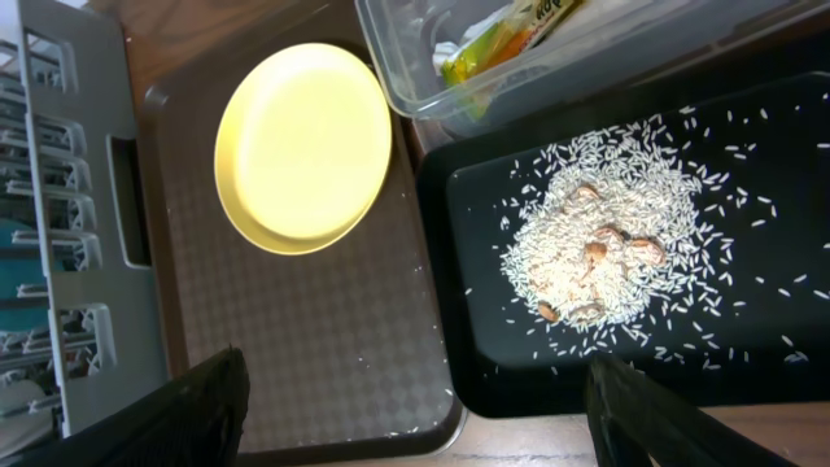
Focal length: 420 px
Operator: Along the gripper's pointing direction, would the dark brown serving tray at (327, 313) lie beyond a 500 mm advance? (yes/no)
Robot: no
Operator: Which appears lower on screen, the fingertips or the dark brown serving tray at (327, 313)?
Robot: the fingertips
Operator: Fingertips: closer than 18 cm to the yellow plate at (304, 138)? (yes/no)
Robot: no
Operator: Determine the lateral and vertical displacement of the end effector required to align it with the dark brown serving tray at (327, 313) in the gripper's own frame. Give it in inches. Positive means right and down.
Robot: (-2.9, 5.7)
